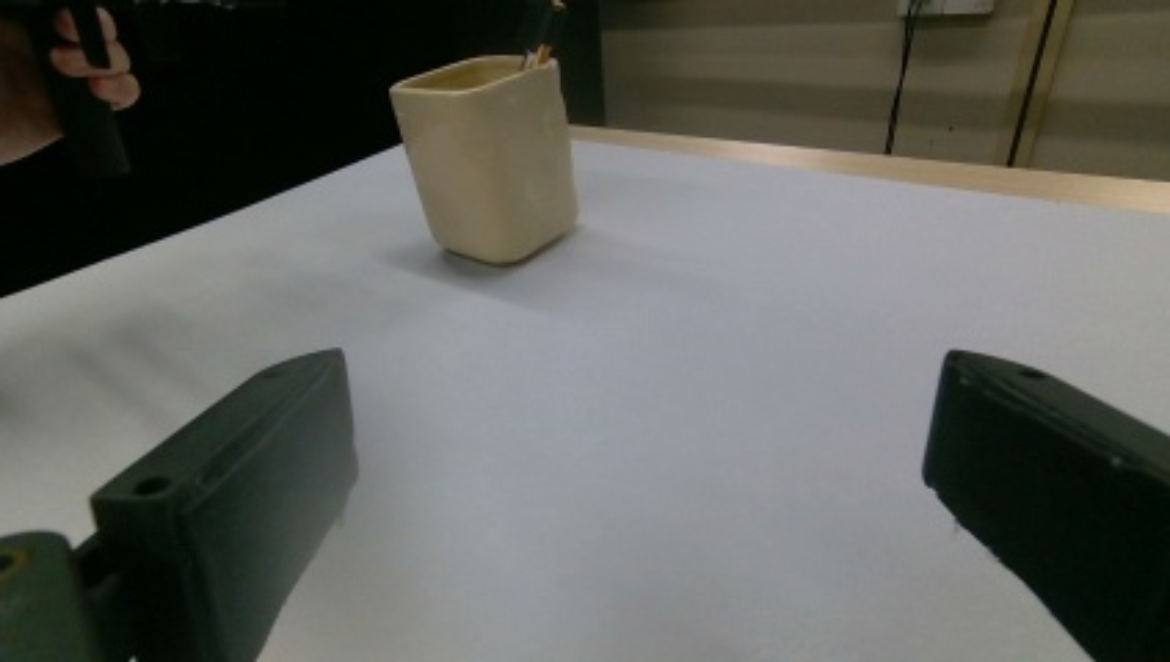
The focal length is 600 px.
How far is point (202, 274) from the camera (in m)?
0.441
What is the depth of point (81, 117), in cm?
29.7
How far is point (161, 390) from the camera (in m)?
0.322
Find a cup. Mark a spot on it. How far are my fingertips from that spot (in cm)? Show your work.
Where the fingertips would meet: at (631, 376), depth ≈ 11.2 cm
Cup: at (481, 106), depth ≈ 32.2 cm
Forward = object depth - fingertip depth = 32.2 - 11.2 = 21.0 cm
Right of the fingertips ≈ -6.4 cm
Down from the fingertips ≈ -13.0 cm
Distance = √(forward² + right² + down²) = √(21.0² + (-6.4)² + (-13.0)²) = 25.5 cm
